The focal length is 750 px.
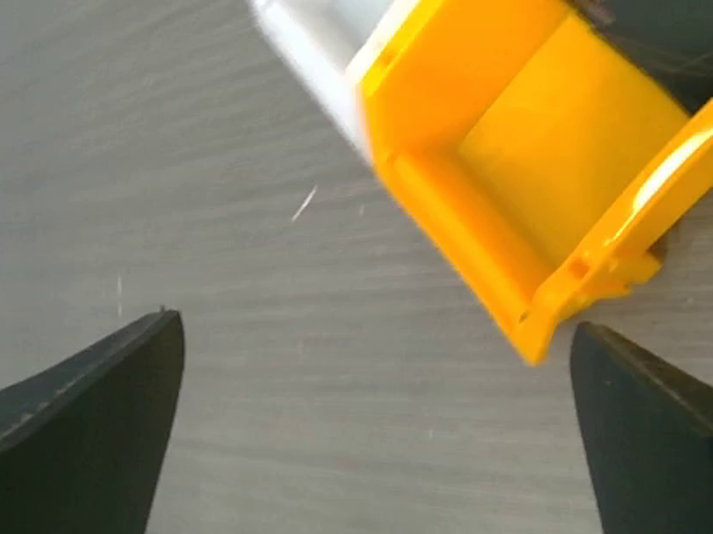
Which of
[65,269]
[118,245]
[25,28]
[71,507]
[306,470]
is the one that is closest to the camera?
[71,507]

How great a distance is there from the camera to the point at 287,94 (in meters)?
0.445

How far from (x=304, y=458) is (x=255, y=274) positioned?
0.368 feet

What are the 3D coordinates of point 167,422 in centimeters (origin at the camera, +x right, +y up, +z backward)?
(-3.6, -3.0, -14.5)

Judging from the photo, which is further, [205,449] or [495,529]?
[205,449]

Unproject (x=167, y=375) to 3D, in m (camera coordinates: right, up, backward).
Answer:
(-0.037, -0.021, -0.148)

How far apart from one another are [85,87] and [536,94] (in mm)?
393

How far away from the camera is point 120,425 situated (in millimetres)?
121

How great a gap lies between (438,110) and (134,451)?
0.790 feet

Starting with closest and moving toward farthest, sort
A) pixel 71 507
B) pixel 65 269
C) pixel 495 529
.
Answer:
pixel 71 507 → pixel 495 529 → pixel 65 269

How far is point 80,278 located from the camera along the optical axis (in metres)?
0.581

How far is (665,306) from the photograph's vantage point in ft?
0.987

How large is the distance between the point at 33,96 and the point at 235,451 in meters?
0.373

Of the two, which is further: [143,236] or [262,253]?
[143,236]

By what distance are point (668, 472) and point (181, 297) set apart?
43.2 centimetres

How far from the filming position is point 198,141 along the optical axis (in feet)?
1.627

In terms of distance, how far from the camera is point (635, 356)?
0.119 meters

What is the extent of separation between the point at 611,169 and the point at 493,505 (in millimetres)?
162

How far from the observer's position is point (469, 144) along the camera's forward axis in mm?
358

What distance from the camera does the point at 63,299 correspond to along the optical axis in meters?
0.595

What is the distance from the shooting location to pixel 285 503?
0.433m

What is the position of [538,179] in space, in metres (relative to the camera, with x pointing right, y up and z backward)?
(0.082, 0.040, -0.334)

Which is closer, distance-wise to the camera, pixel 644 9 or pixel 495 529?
pixel 644 9
